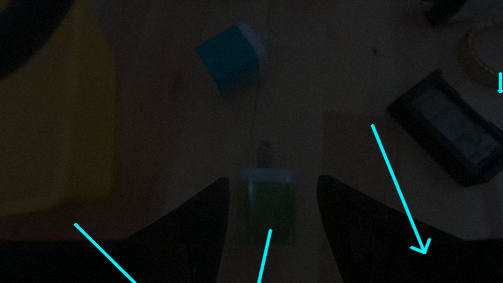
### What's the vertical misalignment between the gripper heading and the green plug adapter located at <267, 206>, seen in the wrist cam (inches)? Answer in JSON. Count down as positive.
{"down_in": 0.4}

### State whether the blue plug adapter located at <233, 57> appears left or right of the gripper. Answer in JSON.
{"estimate": "left"}

